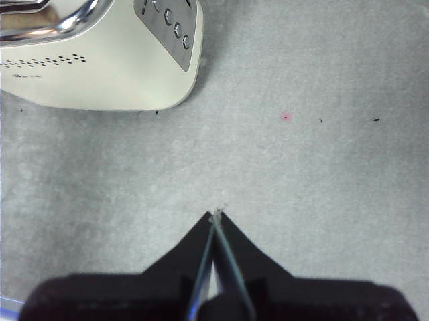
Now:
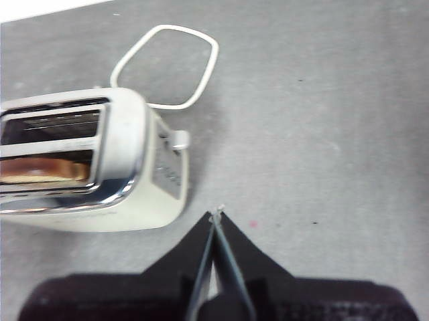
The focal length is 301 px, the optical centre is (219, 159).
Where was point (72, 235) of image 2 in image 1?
[60, 114]
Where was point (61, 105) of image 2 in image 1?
out of view
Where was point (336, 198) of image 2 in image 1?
[410, 86]
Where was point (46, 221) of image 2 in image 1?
[3, 71]
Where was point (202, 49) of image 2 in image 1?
out of view
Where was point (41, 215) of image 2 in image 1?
out of view
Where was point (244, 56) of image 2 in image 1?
out of view
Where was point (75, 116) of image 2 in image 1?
out of view
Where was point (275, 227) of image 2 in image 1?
[314, 120]
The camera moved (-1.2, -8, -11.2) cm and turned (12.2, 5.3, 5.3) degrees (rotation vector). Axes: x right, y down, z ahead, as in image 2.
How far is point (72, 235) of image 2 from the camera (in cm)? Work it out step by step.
In image 1: (60, 114)
Lens distortion: small
Without the rotation = (60, 114) rotated by (-12.2, -5.3, -5.3) degrees = (22, 195)
Parallax in x = 22 - 72 = -50 px
Pixels from centre = 22 - 219 = -197 px
Depth = (focal length * move right - pixels from centre * move ahead) / parallax = (301 * (-1.2) - (-197) * (-11.2)) / (-50) = (-361.2 - 2206.4) / (-50) = -2567.6 / (-50) = 51.4 cm
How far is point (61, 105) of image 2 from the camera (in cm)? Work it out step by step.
In image 1: out of view, so can't triangulate
Estimated depth: about 38.6 cm
